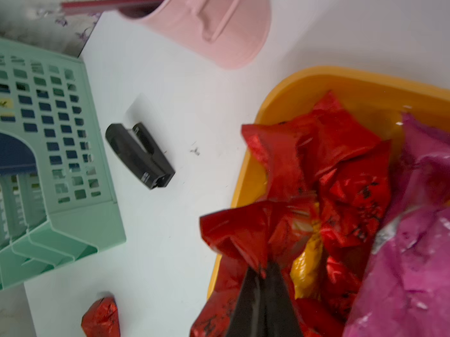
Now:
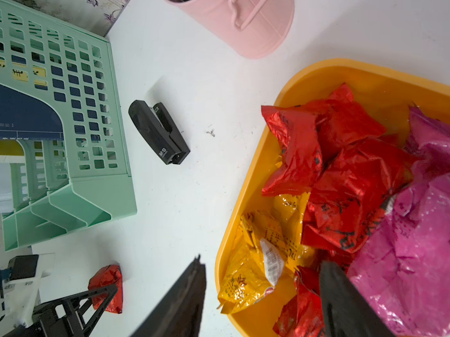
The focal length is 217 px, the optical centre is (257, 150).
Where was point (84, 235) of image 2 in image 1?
[72, 268]
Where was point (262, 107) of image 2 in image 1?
[243, 127]
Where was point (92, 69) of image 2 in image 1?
[66, 94]
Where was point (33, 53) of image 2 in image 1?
out of view
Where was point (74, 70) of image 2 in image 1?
[45, 96]
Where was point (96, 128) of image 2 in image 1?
[75, 156]
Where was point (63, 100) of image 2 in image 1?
[34, 130]
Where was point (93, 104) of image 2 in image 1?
[69, 131]
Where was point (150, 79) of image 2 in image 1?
[128, 98]
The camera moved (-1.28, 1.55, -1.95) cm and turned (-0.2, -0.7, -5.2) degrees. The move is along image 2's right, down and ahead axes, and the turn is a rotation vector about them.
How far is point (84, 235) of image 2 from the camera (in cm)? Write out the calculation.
Same point in image 1: (72, 268)
Lens distortion: small, but non-square pixels can throw off triangulation
Depth by eye: about 45.1 cm
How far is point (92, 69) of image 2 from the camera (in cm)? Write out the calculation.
Same point in image 1: (66, 94)
Lens distortion: small, but non-square pixels can throw off triangulation
Depth by eye: about 38.2 cm
